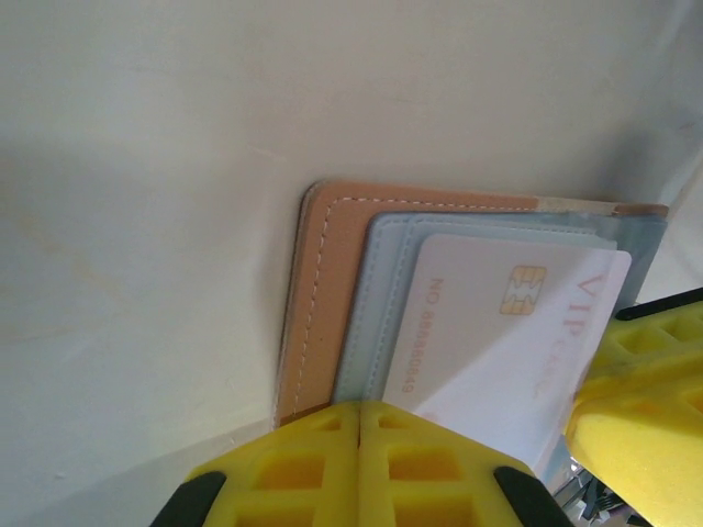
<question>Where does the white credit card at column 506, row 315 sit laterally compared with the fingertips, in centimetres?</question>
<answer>3.4 centimetres right, roughly.</answer>
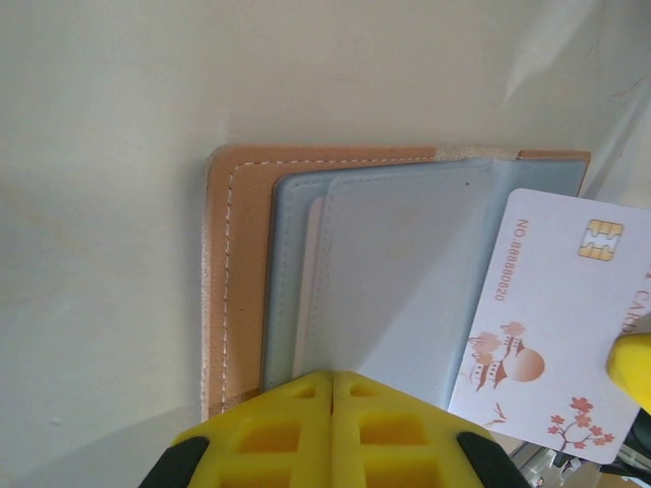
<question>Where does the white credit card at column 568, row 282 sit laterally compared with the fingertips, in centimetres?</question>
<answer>7.1 centimetres right, roughly.</answer>
